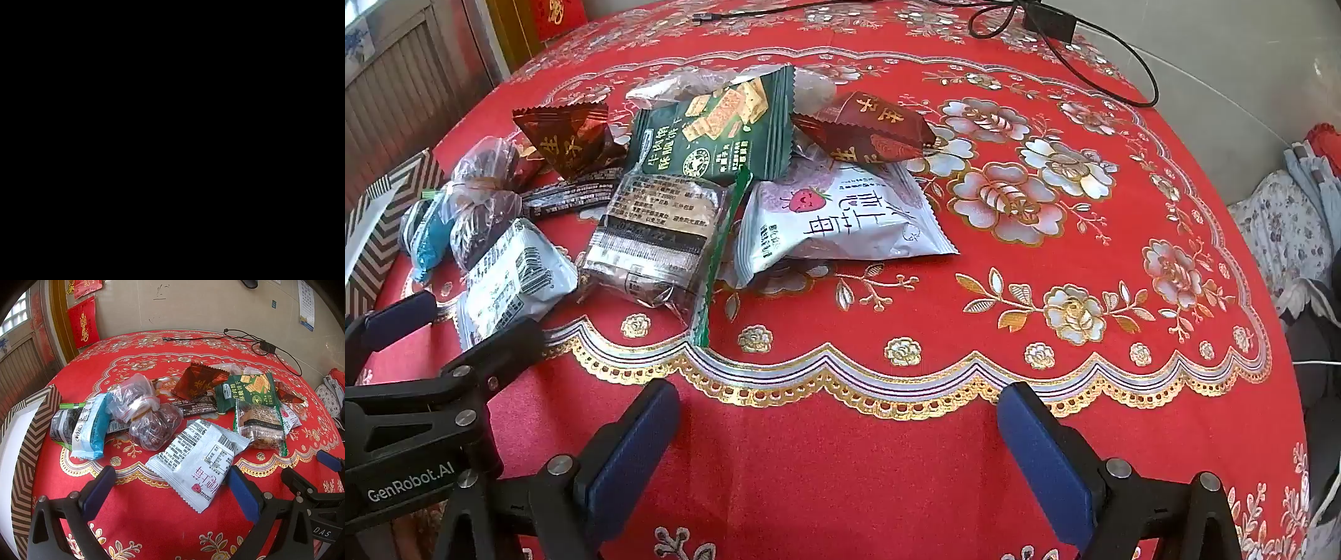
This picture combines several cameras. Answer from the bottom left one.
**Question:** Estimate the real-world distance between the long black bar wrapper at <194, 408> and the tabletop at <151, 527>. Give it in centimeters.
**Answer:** 13.2cm

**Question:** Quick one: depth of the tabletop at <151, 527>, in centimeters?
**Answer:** 8.4cm

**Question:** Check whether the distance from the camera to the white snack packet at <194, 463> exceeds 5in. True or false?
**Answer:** false

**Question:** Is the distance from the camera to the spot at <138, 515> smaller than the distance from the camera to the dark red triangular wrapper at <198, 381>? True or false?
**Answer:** true

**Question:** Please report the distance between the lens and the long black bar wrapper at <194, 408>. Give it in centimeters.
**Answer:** 15.2cm

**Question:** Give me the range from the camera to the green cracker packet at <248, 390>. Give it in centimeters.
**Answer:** 14.5cm

